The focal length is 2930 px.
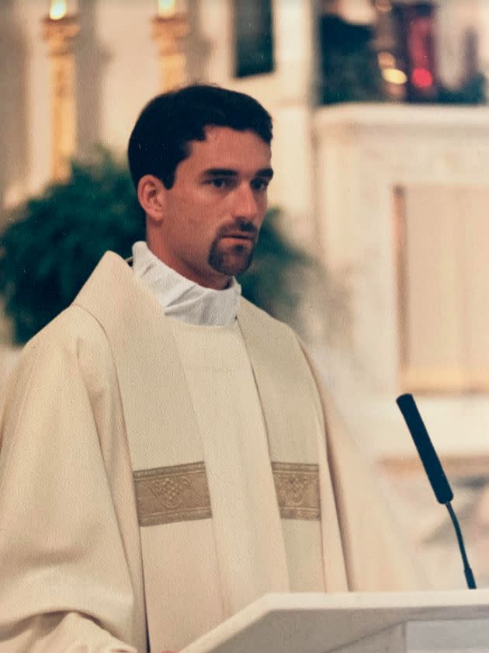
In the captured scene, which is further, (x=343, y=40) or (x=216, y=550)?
(x=343, y=40)

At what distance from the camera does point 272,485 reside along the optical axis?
233 inches

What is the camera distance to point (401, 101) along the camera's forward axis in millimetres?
11430

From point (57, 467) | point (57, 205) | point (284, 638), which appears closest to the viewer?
point (284, 638)

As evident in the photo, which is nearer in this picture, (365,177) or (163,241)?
(163,241)

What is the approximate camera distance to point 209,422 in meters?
5.94

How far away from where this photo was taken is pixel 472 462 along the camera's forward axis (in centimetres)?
1083

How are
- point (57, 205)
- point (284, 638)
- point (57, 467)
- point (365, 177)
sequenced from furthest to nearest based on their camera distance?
point (365, 177)
point (57, 205)
point (57, 467)
point (284, 638)

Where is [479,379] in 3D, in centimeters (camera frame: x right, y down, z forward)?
(88, 20, 1098)

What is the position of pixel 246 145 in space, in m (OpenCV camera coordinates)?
(0.00, -0.37, 6.02)

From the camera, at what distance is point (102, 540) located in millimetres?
5262

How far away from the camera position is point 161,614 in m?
5.50

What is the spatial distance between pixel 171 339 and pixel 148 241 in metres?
0.25

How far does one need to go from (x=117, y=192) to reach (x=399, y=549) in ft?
12.5

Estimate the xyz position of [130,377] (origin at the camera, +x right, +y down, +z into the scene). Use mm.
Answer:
(-226, 101, 5789)

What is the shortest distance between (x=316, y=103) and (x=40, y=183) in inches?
73.1

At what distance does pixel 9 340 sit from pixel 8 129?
0.86 metres

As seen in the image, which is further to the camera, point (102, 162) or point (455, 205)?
point (455, 205)

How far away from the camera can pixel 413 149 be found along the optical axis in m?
11.7

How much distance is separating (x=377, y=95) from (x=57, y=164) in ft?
6.09

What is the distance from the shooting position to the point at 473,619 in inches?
166

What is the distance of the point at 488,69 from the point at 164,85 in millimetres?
1613

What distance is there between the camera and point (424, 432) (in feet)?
17.7
